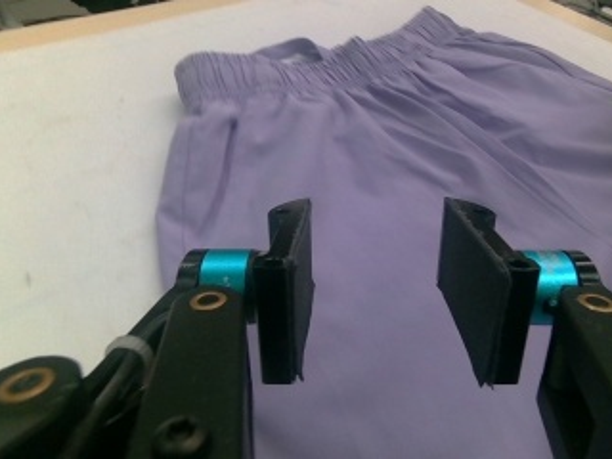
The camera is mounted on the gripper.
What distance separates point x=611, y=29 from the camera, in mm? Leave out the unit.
441

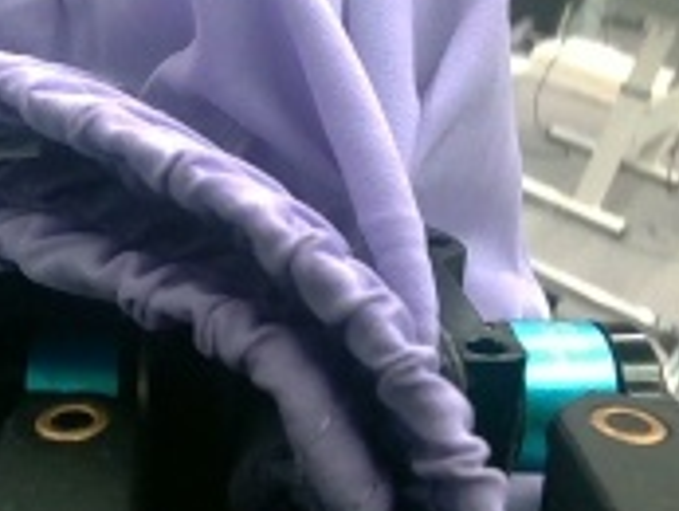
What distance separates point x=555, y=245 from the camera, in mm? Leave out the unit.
2383

